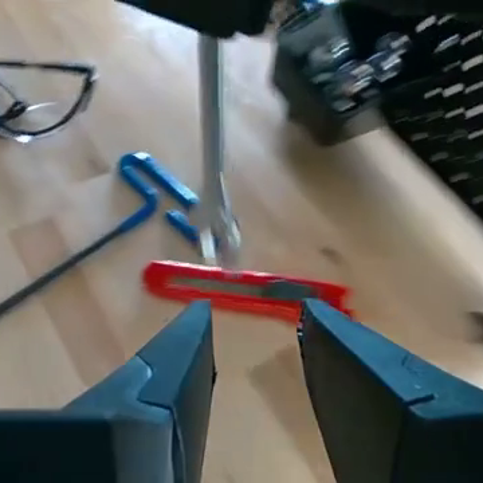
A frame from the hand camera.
Compute the lateral displacement of the blue-handled hex key seen at (142, 213) from the center of the fingertips.
1: 66 mm left
2: 66 mm right
1
Depth of the blue-handled hex key seen at (142, 213) from the viewer?
1: 181 mm
2: 104 mm
3: 314 mm
4: 546 mm
3
